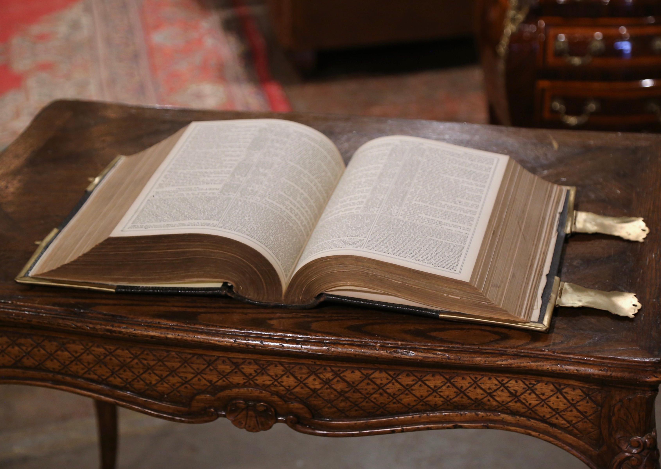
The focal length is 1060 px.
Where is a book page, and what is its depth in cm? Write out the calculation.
Position in the image: (242, 186)
Edge pixels: (131, 206), (341, 175)
Apparent size = √((341 - 131)² + (206 - 175)²) = 212 px
True size ≈ 22.1 cm
Distance = focal length × true size / apparent size = 1060 × 22.1 / 212 = 110.5 cm
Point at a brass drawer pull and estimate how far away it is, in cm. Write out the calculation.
Position in the image: (574, 119)
Edge pixels: (551, 108), (598, 110)
Apparent size = √((598 - 551)² + (110 - 108)²) = 47 px
True size ≈ 8.5 cm
Distance = focal length × true size / apparent size = 1060 × 8.5 / 47 = 191.7 cm
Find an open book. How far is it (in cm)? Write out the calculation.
Position in the image: (318, 222)
Edge pixels: (73, 214), (560, 234)
Apparent size = √((560 - 73)² + (234 - 214)²) = 487 px
True size ≈ 48.4 cm
Distance = focal length × true size / apparent size = 1060 × 48.4 / 487 = 105.3 cm
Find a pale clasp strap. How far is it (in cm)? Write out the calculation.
Position in the image: (598, 300)
Edge pixels: (558, 293), (640, 306)
Apparent size = √((640 - 558)² + (306 - 293)²) = 83 px
True size ≈ 7.8 cm
Distance = focal length × true size / apparent size = 1060 × 7.8 / 83 = 99.6 cm
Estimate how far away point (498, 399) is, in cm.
99.5
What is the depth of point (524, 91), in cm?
188.9
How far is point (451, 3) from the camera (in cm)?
257.4
